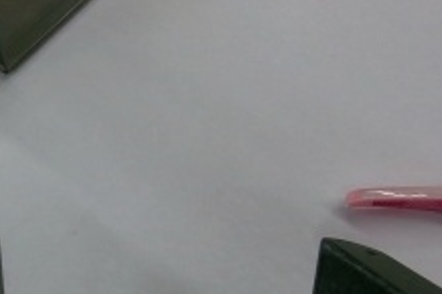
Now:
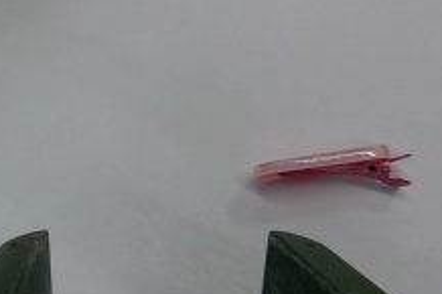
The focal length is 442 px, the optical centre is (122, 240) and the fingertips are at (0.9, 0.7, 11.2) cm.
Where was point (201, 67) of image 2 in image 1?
[294, 92]
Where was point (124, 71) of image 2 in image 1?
[216, 86]
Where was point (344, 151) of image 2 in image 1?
[439, 188]
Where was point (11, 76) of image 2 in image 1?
[101, 77]
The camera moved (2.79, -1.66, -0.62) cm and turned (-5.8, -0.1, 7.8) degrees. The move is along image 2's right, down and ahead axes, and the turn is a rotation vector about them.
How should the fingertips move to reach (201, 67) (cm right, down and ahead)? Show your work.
In image 1: (294, 92)
Lens distortion: small
Without the rotation = (294, 92) rotated by (5.8, 0.1, -7.8) degrees = (277, 17)
Shift in x = 277 - 201 = 76 px
Pixels from centre = 277 - 122 = 155 px
Depth = (focal length * move right - pixels from centre * move ahead) / shift = (442 * 2.79 - 155 * (-0.62)) / 76 = (1233.18 - (-96.1)) / 76 = 1329.28 / 76 = 17.5 cm
Right of the camera = (x - centre x) * depth / focal length = (201 - 122) * 17.5 / 442 = 3.1 cm
Down from the camera = (y - centre y) * depth / focal length = (67 - 240) * 17.5 / 442 = -6.8 cm
From the fingertips = (right, down, depth) - fingertips = (3.1, -6.8, 17.5) - (0.9, 0.7, 11.2) = (2.2, -7.5, 6.3) cm
Would closing now pinch that exact spot? no
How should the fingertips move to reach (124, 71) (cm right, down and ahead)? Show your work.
In image 1: (216, 86)
Lens distortion: small
Without the rotation = (216, 86) rotated by (5.8, 0.1, -7.8) degrees = (195, 22)
Shift in x = 195 - 124 = 71 px
Pixels from centre = 195 - 122 = 73 px
Depth = (focal length * move right - pixels from centre * move ahead) / shift = (442 * 2.79 - 73 * (-0.62)) / 71 = (1233.18 - (-45.26)) / 71 = 1278.44 / 71 = 18.0 cm
Right of the camera = (x - centre x) * depth / focal length = (124 - 122) * 18.0 / 442 = 0.1 cm
Down from the camera = (y - centre y) * depth / focal length = (71 - 240) * 18.0 / 442 = -6.9 cm
From the fingertips = (right, down, depth) - fingertips = (0.1, -6.9, 18.0) - (0.9, 0.7, 11.2) = (-0.8, -7.6, 6.8) cm
Would closing now pinch that exact spot? no
